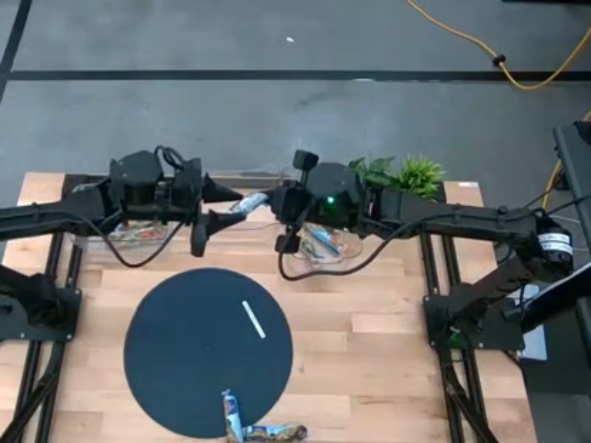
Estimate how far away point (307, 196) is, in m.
0.75
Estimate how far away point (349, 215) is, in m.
0.72
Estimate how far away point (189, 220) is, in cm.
78.7
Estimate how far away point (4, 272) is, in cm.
82.7
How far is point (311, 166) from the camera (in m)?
0.79
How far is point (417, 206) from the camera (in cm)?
69.2
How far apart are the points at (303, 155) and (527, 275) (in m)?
0.40
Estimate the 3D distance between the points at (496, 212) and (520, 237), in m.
0.05
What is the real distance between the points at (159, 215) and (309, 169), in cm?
26.7
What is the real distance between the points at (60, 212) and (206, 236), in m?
0.23
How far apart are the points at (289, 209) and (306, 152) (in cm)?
11.0
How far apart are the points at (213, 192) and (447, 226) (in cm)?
38.9
